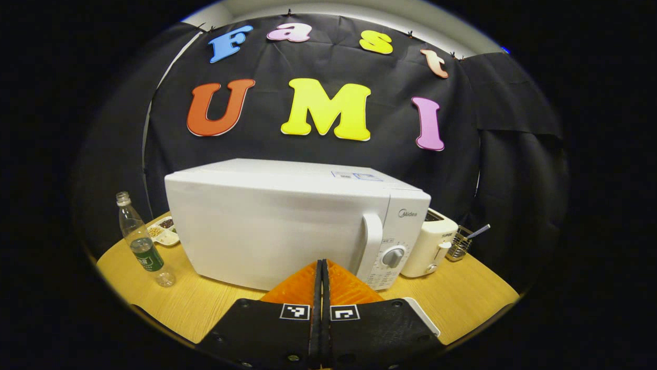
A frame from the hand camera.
From where the camera sits, does pixel column 304, row 248 lie nearer than pixel column 328, row 136?
Answer: yes
Is it the case that pixel column 431, row 189 is closer to the camera than pixel column 204, row 257?
Answer: no
Pick the nearer of pixel column 437, row 103 and pixel column 260, row 70.
Answer: pixel column 260, row 70
the depth at pixel column 294, row 247 (mm)?
Answer: 193
How distant is pixel column 431, row 189 from pixel column 294, row 247 (mm)?
Answer: 723
Give an estimate of the distance between pixel column 260, row 70 and pixel column 304, row 248. In mm, please.
Answer: 757
